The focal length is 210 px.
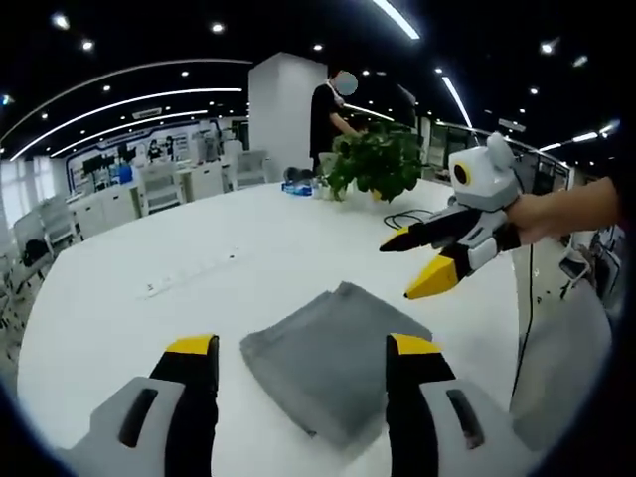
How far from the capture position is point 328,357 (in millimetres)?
228

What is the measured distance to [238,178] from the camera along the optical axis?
8.490 feet

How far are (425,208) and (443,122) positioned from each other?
238.10 inches

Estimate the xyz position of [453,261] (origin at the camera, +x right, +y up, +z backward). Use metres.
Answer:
(0.108, -0.015, -0.134)

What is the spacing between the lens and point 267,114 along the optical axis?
309.2 centimetres

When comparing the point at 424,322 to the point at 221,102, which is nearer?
the point at 424,322

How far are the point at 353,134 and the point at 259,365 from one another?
2.554 ft

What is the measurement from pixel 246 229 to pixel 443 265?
543 millimetres

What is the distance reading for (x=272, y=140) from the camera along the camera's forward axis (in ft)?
10.503

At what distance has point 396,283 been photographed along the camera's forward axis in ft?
1.240

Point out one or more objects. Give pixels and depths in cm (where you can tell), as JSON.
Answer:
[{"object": "white table", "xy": [148, 328], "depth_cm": 24.4}, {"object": "grey towel", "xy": [333, 360], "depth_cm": 22.4}, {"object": "black cable", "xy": [531, 316]}, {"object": "potted green plant", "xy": [376, 164], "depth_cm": 63.6}]

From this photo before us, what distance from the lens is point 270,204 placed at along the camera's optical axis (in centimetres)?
80.7

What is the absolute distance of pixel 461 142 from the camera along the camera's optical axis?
14.611ft

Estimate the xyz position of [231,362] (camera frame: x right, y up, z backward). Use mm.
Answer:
(-104, -153, -224)

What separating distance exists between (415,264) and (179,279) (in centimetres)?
51.2

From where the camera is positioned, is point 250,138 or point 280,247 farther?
point 250,138

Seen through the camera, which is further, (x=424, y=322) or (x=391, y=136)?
(x=391, y=136)

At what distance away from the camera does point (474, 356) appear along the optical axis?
0.209m
